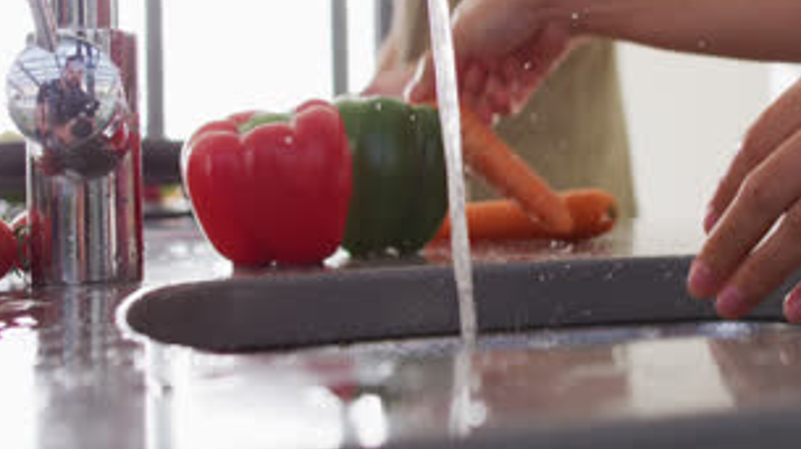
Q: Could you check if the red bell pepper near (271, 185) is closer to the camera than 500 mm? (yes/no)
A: no
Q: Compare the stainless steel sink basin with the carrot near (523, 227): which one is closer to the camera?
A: That's the stainless steel sink basin.
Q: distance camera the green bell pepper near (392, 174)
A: 1042 mm from the camera.
